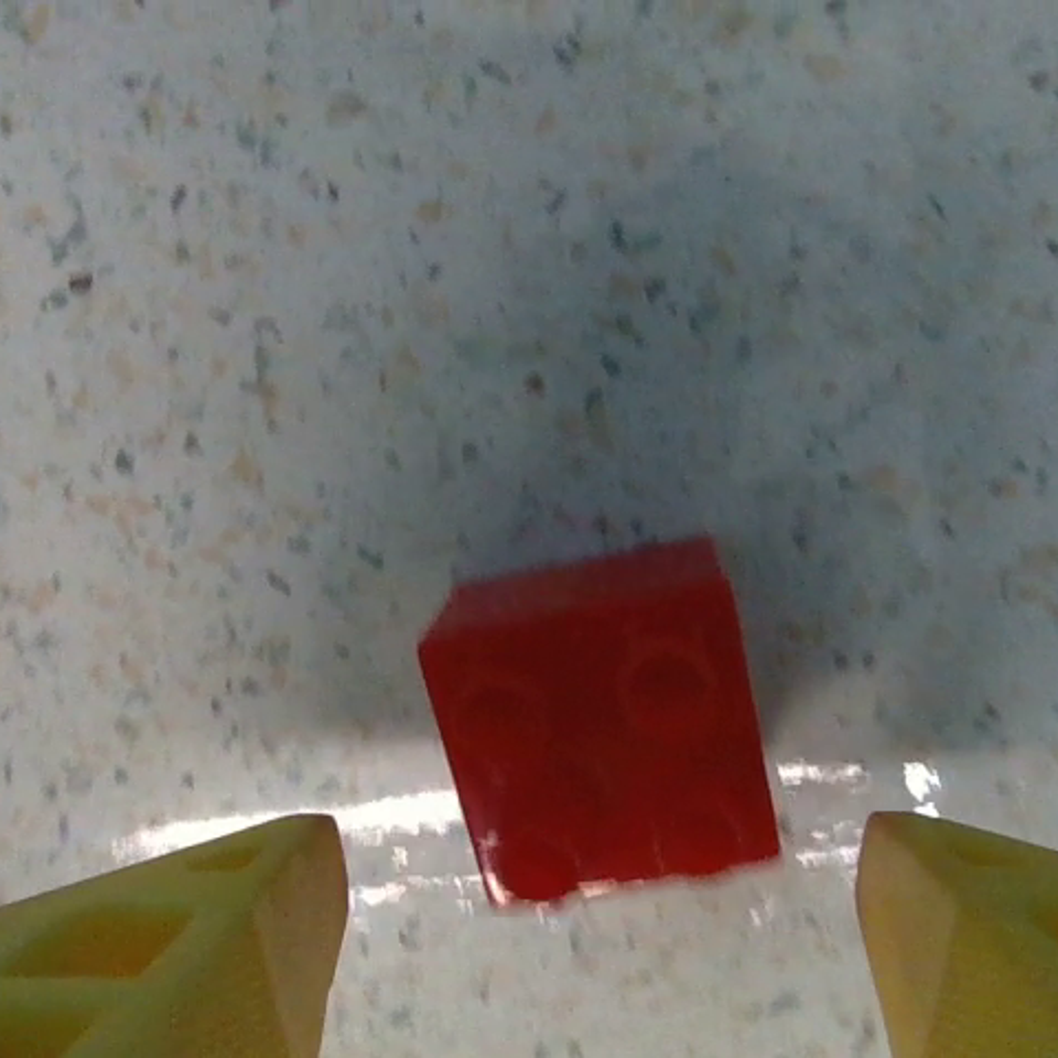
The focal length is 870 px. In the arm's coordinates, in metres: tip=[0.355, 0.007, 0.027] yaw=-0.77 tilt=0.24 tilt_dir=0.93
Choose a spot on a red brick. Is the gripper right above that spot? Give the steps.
Red brick: at (605, 717)
Where the gripper would land: (600, 858)
Gap right in the picture ≈ 0.001 m
Gap up in the picture ≈ 0.019 m
Picture right, in the arm's axes = (cos(yaw), sin(yaw)) = (cos(-0.77), sin(-0.77)) = (0.718, -0.696)
Picture up, in the arm's axes = (-sin(yaw), cos(yaw)) = (0.696, 0.718)
Move = gap right * picture right + gap up * picture up = 0.001 * (0.718, -0.696) + 0.019 * (0.696, 0.718) = (0.014, 0.013) m
Goal = tip + move = (0.355, 0.007) + (0.014, 0.013) = (0.369, 0.020) m
Distance to move = sqrt(0.014^2 + 0.013^2) = 0.019 m
Lined up (within 0.02 m)? 0.019 < 0.02, so yes
